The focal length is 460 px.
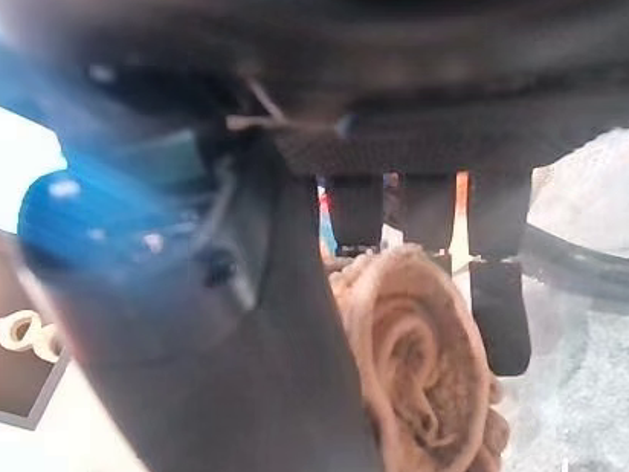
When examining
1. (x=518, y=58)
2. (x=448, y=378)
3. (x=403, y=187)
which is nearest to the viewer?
(x=518, y=58)

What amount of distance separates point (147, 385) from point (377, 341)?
4.0 centimetres

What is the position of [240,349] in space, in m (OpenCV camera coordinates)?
(-0.010, 0.015, 0.062)

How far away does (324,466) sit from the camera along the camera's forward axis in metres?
0.072

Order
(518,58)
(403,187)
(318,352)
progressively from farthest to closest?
(403,187) → (318,352) → (518,58)

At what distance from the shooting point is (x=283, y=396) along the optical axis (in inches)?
2.60

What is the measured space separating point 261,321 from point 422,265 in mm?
41

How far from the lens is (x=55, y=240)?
0.058m

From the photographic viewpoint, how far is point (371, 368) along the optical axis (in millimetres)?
81

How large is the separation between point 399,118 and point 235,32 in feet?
0.063

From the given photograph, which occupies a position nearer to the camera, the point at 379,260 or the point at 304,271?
the point at 304,271

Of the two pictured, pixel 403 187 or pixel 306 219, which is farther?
pixel 403 187

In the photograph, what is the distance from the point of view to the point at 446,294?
0.300ft

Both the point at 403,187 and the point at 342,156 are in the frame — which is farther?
the point at 403,187

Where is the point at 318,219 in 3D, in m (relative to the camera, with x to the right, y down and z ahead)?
(0.001, -0.002, 0.071)

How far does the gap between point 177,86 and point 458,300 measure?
64mm

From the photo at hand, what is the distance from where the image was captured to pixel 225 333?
0.061 m

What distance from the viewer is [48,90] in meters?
0.058

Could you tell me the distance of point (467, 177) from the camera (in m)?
0.114

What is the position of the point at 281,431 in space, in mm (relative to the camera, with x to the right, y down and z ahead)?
(-5, 30, 68)

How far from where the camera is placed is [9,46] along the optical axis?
0.180ft
